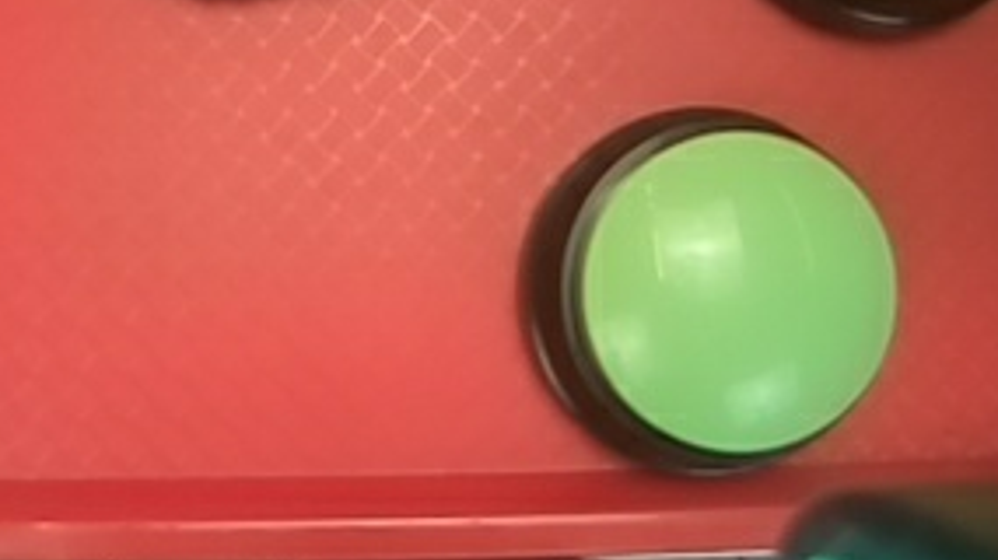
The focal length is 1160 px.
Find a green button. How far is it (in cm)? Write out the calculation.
Position in the image: (737, 295)
Opposite edges: (669, 153), (810, 435)
Span in pixels = √((810 − 669)² + (435 − 153)²) = 315 px
True span ≈ 6.8 cm
Depth = focal length × true span / span in pixels = 1160 × 6.8 / 315 = 25.0 cm
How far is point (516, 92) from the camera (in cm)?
28.7
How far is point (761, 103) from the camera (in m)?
0.287
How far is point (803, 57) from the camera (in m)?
0.288
